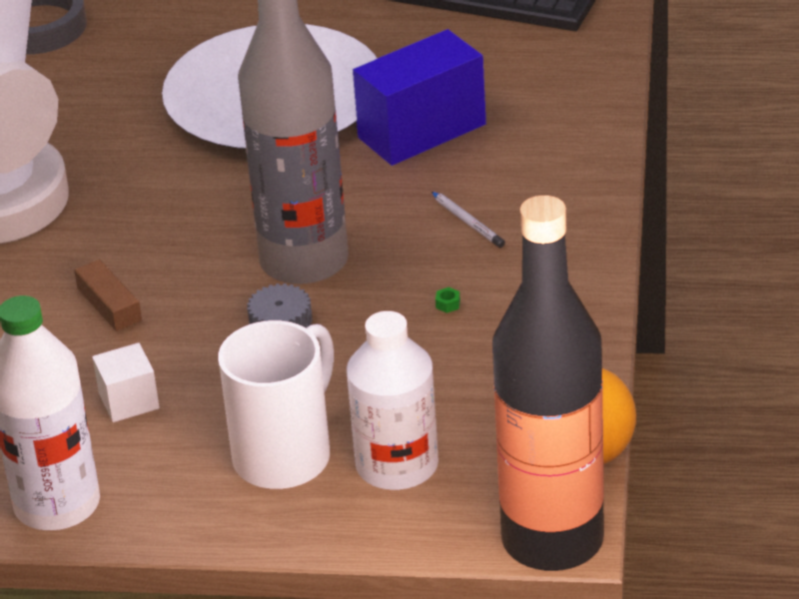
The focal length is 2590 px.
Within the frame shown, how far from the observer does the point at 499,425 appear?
182.5cm

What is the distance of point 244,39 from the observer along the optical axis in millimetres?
2432

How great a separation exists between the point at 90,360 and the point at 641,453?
1.00 metres

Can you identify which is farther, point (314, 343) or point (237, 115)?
point (237, 115)

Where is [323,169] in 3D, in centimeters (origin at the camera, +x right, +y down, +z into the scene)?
(-6.2, -10.6, 209.9)

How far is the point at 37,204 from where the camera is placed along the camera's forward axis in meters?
2.22

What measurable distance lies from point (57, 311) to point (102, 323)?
43mm

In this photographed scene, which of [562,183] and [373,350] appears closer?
[373,350]

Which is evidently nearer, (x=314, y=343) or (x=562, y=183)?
(x=314, y=343)

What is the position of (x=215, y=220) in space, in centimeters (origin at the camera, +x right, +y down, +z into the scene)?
(-15.9, -6.9, 223.8)

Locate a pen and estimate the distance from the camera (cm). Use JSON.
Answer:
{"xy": [469, 220], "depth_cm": 220.5}

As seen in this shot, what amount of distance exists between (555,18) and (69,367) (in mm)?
743

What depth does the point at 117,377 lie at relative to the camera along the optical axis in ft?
6.63

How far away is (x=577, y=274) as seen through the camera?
215.0 centimetres

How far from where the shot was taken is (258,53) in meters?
2.04

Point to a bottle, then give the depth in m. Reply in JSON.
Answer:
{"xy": [393, 406], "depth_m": 1.907}

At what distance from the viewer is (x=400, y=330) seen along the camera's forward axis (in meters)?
1.89

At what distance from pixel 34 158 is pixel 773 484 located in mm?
1016

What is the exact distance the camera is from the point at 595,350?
1780 millimetres
